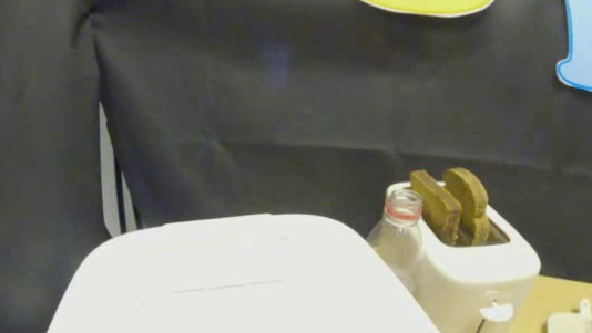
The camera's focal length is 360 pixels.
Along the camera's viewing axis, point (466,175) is 371 mm out.
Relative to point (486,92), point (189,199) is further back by 240 mm.
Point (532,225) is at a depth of 582 mm.
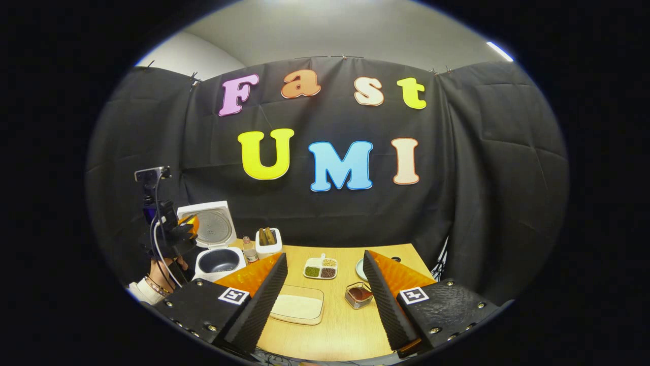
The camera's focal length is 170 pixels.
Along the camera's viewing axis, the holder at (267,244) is 686 mm out.
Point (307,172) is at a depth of 888 mm.
